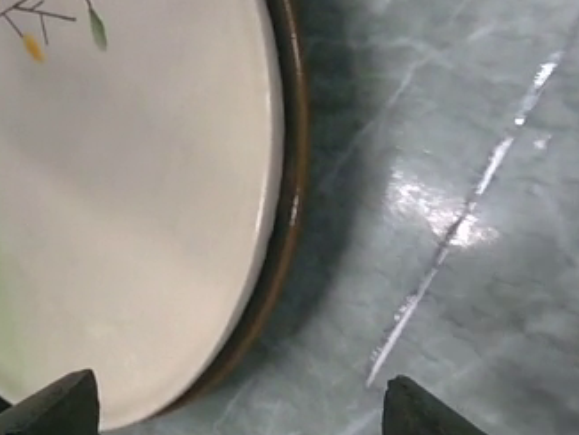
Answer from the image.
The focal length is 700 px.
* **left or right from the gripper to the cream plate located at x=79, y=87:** left
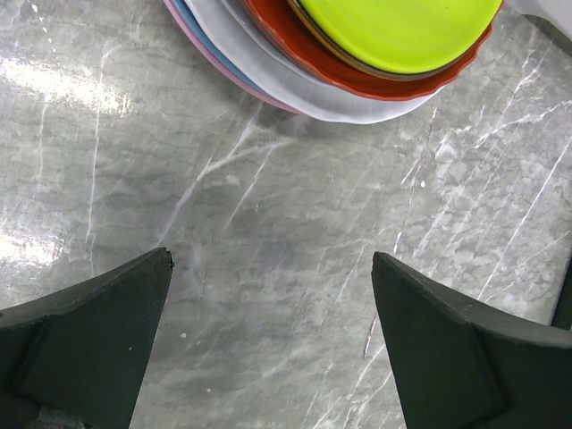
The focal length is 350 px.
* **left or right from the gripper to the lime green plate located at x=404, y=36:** right
